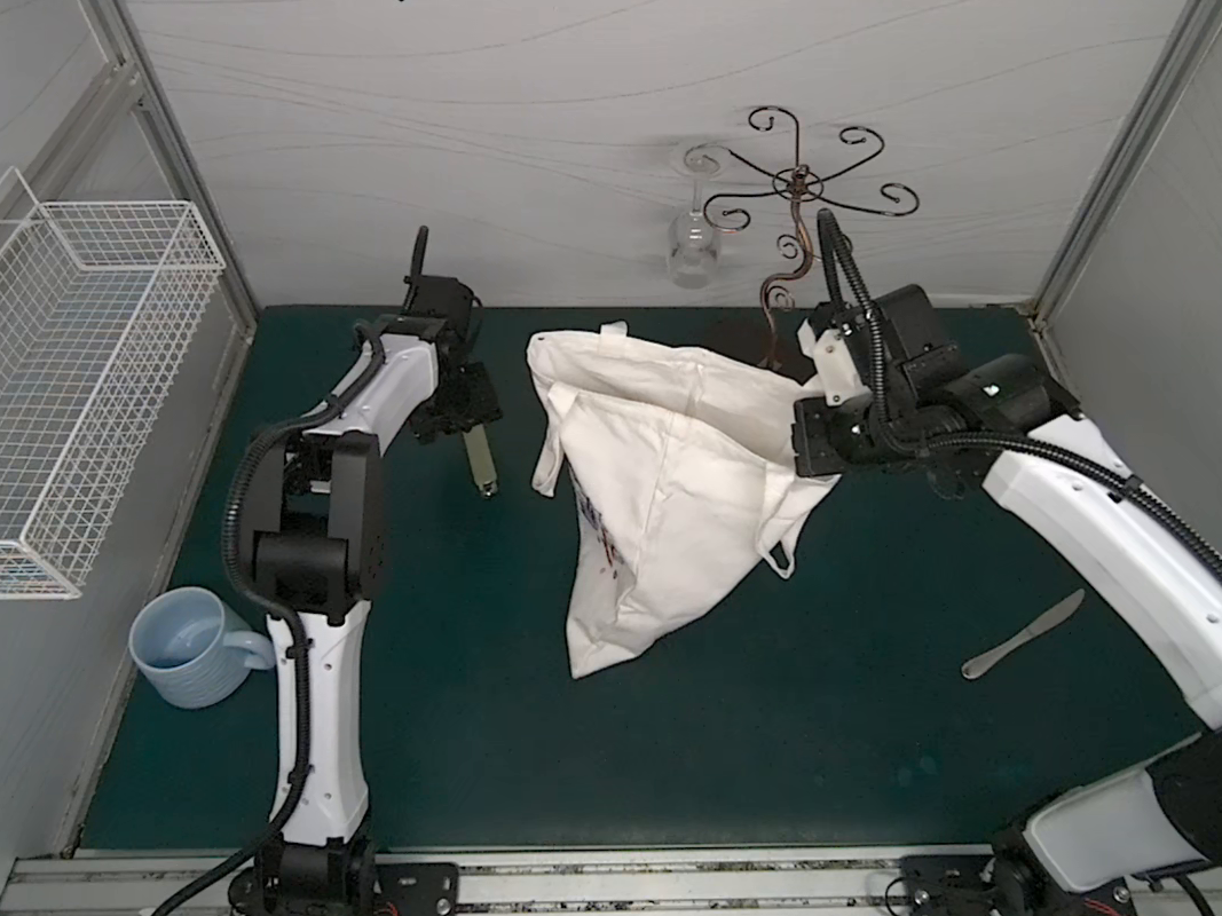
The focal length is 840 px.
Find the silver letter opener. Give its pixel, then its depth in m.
(970, 669), 0.898 m
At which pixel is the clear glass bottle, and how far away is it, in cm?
(694, 259), 102.7 cm
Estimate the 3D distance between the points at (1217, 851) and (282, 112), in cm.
109.4
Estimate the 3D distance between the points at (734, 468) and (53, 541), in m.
0.529
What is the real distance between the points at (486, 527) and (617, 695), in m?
0.265
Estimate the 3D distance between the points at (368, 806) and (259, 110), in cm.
78.4
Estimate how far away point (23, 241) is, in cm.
75.5
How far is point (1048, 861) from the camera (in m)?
0.639
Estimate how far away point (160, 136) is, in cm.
100.7
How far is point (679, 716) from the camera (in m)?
0.873
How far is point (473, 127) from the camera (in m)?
1.069
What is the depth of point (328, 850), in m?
0.646
